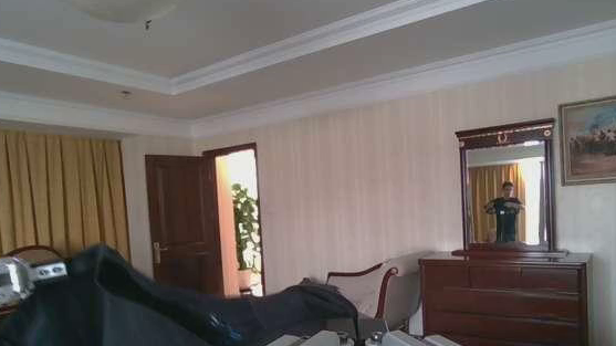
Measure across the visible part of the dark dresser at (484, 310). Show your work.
Physical size ~ 110.4 cm
Edge pixels: (422, 303), (587, 322)
Size in the image = sqrt((587 - 422)**2 + (322 - 303)**2) = 166 px
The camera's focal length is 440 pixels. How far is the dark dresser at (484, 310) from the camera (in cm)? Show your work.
Distance from the camera = focal length * physical size / size in the image = 440 * 110.4 / 166 = 292.6 cm
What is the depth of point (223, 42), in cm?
318.9
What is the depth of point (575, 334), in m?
2.78
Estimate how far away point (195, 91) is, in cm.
400.6
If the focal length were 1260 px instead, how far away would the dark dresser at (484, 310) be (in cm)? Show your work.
Distance from the camera = focal length * physical size / size in the image = 1260 * 110.4 / 166 = 838.0 cm
